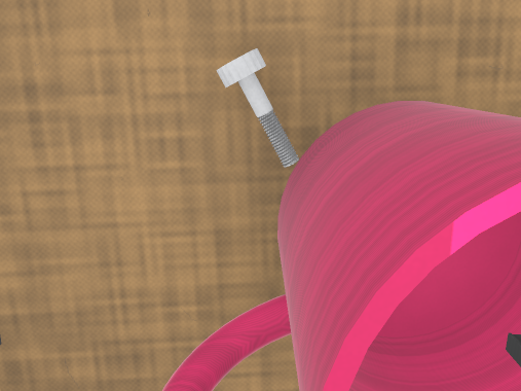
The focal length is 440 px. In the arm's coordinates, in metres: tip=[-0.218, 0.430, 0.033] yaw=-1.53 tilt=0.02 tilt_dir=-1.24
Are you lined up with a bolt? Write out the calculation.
Bolt: at (258, 101)
Spot straight below the gripper: (256, 262)
Offset right in the picture ~ 0.000 m
Offset up in the picture ~ 0.048 m
Picture right, in the arm's axes = (cos(yaw), sin(yaw)) = (cos(-1.53), sin(-1.53)) = (0.041, -0.999)
Picture up, in the arm's axes = (-sin(yaw), cos(yaw)) = (0.999, 0.041)
Move = offset right * picture right + offset up * picture up = 0.000 * (0.041, -0.999) + 0.048 * (0.999, 0.041) = (0.048, 0.002) m
Goal = tip + move = (-0.218, 0.430) + (0.048, 0.002) = (-0.170, 0.432) m
Length of the move = sqrt(0.048**2 + 0.002**2) = 0.048 m
Lined up (within 0.02 m)? 0.048 >= 0.02, so no
